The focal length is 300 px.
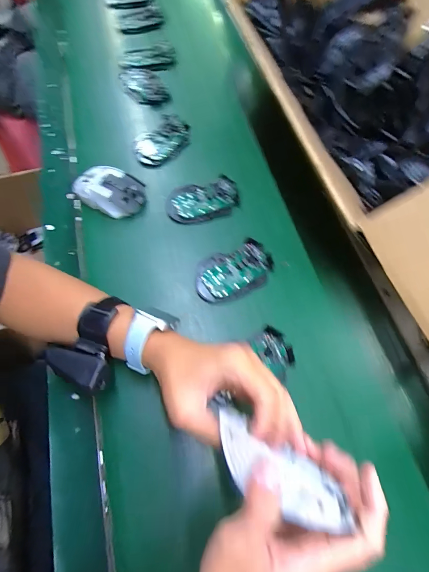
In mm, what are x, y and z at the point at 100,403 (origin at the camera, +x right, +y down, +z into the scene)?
(-135, 139, 356)

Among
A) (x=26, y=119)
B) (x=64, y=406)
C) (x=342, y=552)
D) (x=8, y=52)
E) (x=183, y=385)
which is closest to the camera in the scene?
(x=342, y=552)

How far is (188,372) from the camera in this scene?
0.276m

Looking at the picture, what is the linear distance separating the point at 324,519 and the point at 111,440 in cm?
25.2

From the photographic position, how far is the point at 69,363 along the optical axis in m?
0.305

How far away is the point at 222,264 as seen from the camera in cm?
43.1

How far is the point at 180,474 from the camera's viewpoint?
353mm

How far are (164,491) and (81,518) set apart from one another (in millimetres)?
89

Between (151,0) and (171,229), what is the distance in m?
0.685

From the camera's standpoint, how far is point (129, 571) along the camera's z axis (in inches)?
11.64

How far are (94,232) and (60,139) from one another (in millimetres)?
198

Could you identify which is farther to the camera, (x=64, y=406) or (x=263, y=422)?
(x=64, y=406)

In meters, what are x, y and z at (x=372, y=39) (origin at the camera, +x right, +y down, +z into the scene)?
(0.261, -0.409, 0.498)

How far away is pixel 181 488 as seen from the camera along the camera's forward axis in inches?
13.62

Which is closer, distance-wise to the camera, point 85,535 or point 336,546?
point 336,546

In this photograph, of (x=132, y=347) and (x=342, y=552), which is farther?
(x=132, y=347)

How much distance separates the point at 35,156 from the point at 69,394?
3.159 feet

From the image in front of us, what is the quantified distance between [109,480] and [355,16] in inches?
32.58

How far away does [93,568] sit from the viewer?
11.73 inches

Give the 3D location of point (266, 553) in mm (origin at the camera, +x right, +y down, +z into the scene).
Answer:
(34, 174, 195)

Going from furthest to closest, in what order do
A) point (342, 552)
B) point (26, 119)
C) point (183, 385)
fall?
point (26, 119)
point (183, 385)
point (342, 552)

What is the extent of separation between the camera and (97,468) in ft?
1.115

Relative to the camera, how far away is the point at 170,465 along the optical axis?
35.6 centimetres
